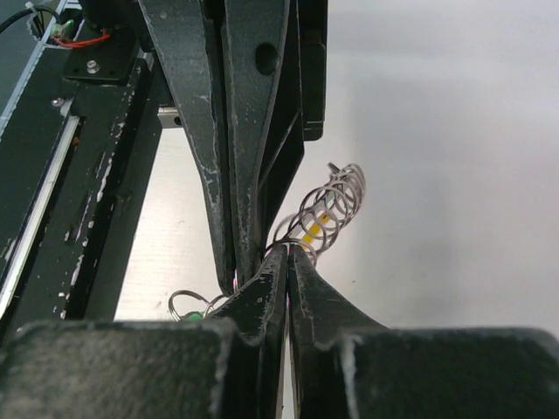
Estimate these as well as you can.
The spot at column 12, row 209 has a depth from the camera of 14 in.
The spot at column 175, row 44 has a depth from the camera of 5 in.
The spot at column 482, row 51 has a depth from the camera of 17 in.
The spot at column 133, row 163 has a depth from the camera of 15 in.
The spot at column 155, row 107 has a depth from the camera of 16 in.
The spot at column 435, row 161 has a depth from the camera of 15 in.
